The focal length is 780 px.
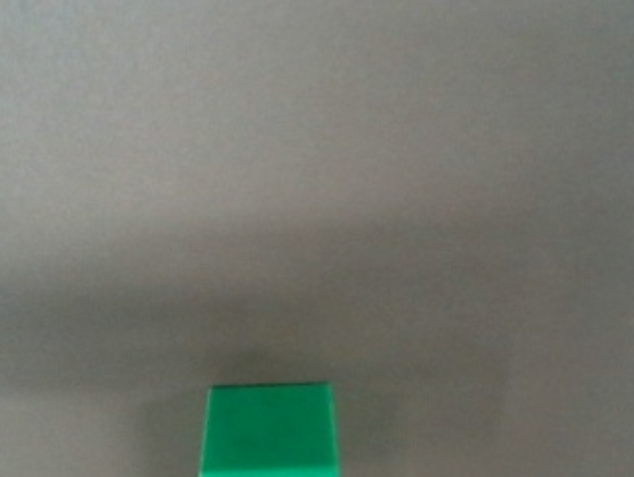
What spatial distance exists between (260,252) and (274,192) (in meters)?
0.016

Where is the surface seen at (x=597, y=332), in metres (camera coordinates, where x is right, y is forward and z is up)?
(0.074, 0.199, -0.025)

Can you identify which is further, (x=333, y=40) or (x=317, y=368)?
(x=317, y=368)

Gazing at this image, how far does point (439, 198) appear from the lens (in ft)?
0.593

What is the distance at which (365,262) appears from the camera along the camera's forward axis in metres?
0.188

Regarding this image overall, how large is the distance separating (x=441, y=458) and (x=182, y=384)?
77 millimetres

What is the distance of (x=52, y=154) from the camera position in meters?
0.174

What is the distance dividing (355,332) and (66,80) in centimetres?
8.9

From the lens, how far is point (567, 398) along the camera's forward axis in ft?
0.682

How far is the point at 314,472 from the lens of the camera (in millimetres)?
175

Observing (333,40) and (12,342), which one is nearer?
(333,40)

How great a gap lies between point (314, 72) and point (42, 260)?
7.7 centimetres

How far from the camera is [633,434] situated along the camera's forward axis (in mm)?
215

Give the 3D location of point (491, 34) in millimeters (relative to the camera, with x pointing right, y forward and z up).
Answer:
(37, 164, 42)

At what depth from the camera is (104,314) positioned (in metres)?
0.192

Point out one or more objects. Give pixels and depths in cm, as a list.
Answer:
- small bright green matte cube (272,476): 17.4 cm

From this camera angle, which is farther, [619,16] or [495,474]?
[495,474]

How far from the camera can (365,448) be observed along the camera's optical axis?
21.4cm
